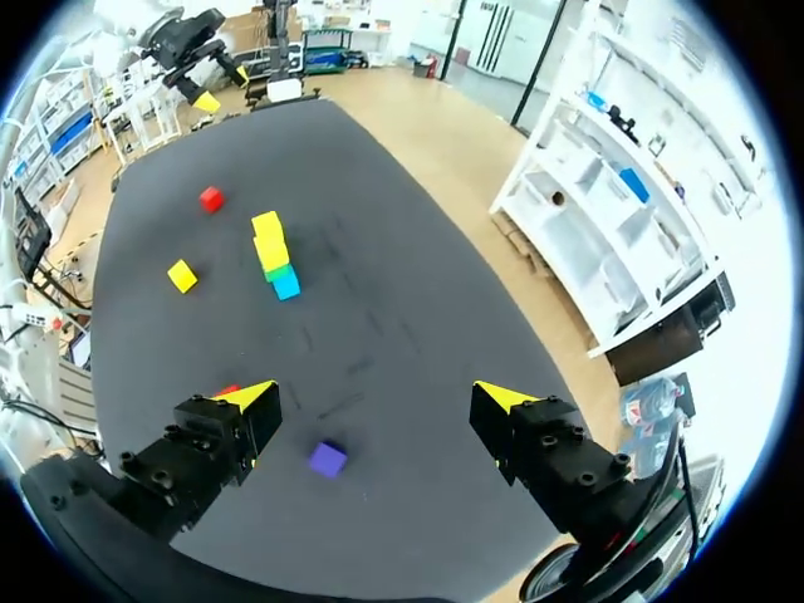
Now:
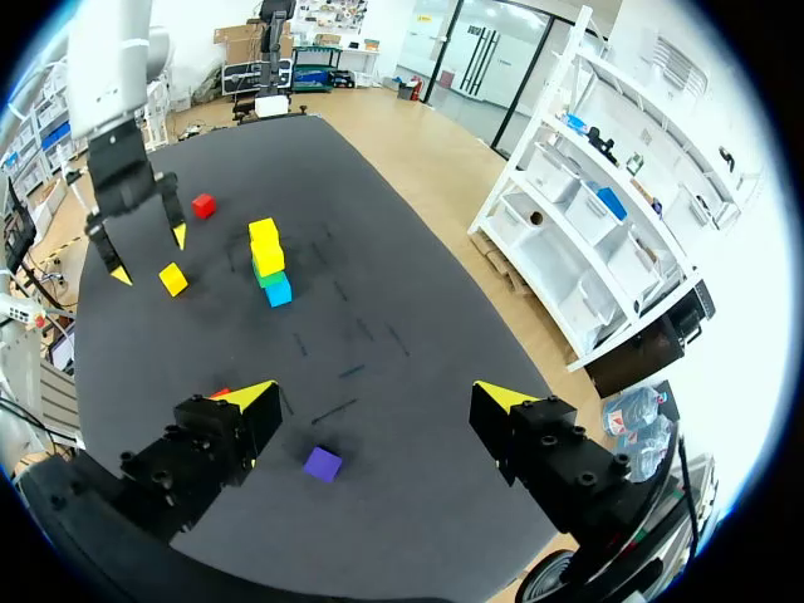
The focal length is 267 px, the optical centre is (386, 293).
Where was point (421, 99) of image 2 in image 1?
[437, 77]
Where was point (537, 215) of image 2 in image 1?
[558, 195]
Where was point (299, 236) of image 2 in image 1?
[308, 226]
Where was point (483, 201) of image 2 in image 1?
[503, 180]
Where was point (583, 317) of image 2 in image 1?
[604, 302]
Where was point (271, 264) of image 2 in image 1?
[276, 259]
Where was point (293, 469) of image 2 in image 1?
[298, 465]
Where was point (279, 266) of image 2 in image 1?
[284, 260]
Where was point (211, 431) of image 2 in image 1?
on the gripper
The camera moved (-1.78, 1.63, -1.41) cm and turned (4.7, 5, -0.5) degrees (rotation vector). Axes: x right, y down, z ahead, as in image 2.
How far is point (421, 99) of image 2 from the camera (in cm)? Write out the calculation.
In image 1: (437, 77)
Lens distortion: too large to triangulate
Depth by eye ≈ 329.8 cm
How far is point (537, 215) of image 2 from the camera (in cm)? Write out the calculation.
In image 1: (558, 195)
Lens distortion: too large to triangulate
Depth by eye ≈ 119.9 cm
